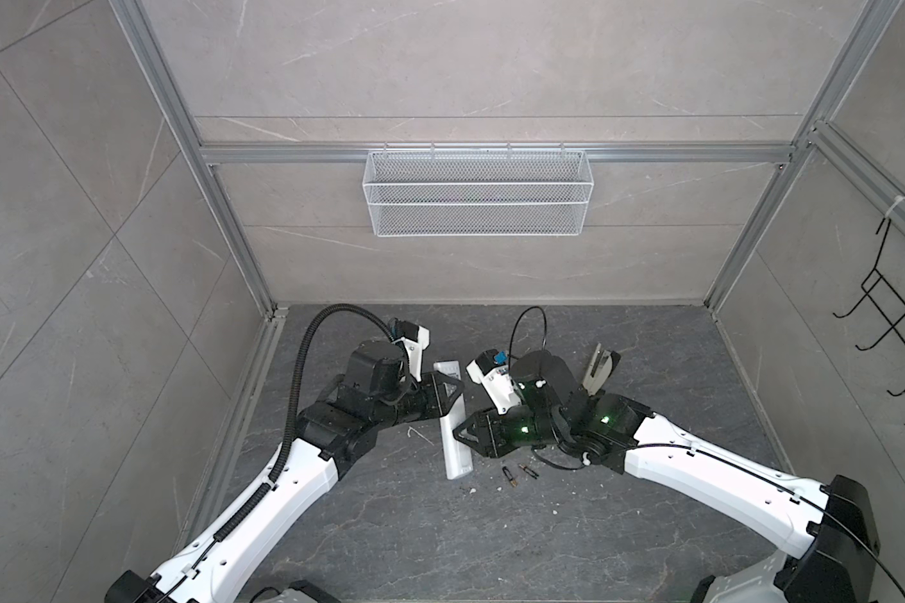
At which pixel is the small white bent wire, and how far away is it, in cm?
(410, 428), 99.9 cm
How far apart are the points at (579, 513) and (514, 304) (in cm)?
56.1
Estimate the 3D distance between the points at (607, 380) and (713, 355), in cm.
29.2
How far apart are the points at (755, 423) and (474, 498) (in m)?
0.63
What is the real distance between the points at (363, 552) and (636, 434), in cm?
56.3
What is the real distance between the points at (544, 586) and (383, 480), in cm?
35.6
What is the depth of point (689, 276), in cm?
121.0
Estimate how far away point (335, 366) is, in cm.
110.4
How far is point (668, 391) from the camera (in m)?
1.06
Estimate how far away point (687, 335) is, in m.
1.16
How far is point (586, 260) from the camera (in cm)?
115.9
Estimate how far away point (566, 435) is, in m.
0.56
